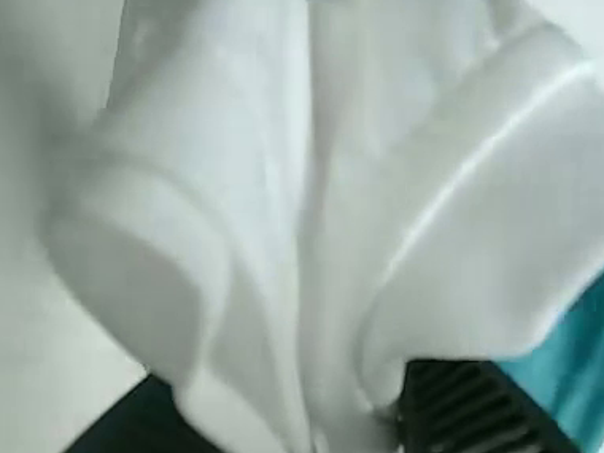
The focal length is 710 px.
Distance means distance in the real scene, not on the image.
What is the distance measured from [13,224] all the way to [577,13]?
251 mm

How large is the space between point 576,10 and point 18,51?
23.3cm

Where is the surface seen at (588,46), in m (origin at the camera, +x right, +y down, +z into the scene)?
(0.131, -0.082, 0.316)

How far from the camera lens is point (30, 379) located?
0.265 m

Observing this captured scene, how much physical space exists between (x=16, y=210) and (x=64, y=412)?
0.242 ft

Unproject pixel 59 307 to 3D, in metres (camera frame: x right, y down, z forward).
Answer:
(-0.086, 0.029, 0.267)

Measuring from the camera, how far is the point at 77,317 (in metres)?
0.269

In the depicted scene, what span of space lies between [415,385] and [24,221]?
0.628ft

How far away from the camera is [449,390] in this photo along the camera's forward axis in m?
0.113

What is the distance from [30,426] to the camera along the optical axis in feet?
0.871

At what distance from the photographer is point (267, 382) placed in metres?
0.119

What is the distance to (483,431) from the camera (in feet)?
0.335

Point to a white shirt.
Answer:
(325, 115)

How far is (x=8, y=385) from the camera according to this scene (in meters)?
0.264

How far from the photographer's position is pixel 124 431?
0.105m
